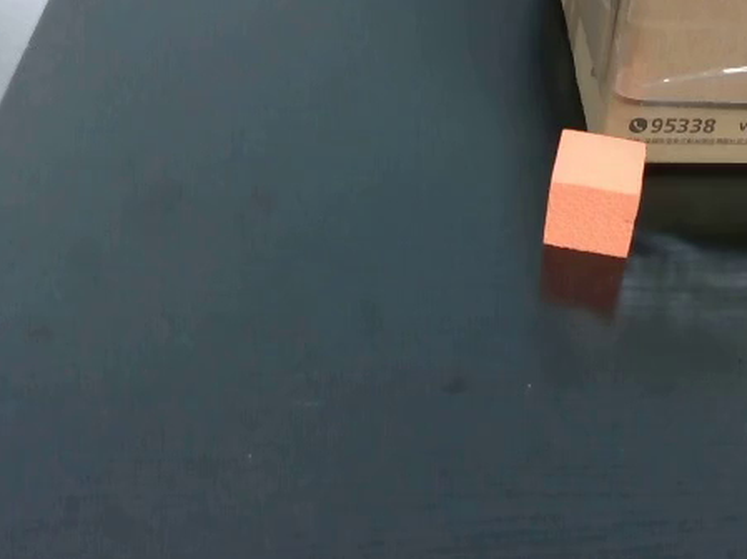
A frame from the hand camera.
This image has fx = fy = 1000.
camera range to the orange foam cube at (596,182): 41.7 cm
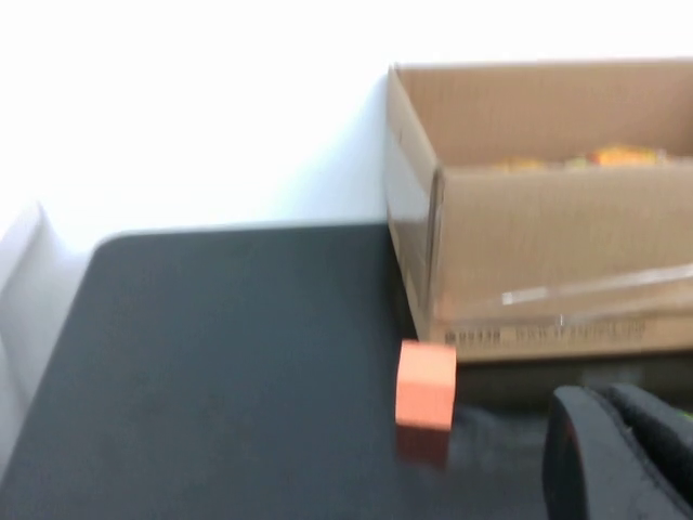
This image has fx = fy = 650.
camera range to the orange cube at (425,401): 42.8 cm
